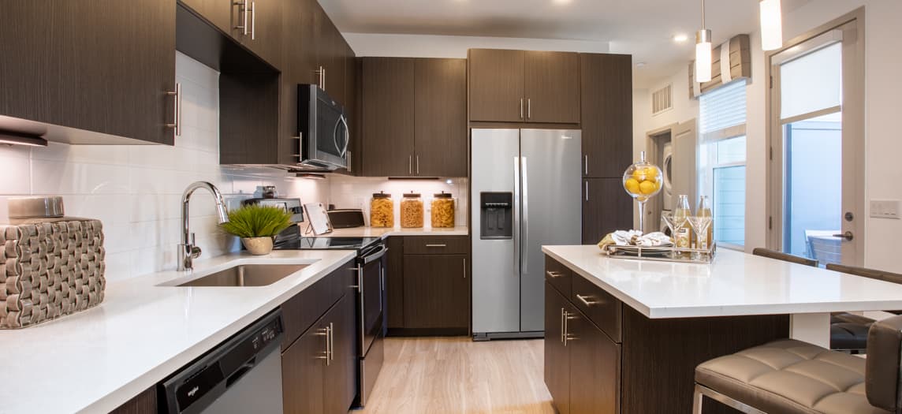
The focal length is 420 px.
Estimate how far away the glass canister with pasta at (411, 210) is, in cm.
369.3
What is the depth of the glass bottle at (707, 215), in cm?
171.3
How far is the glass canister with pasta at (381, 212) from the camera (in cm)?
368.2
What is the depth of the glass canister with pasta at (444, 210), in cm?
372.3
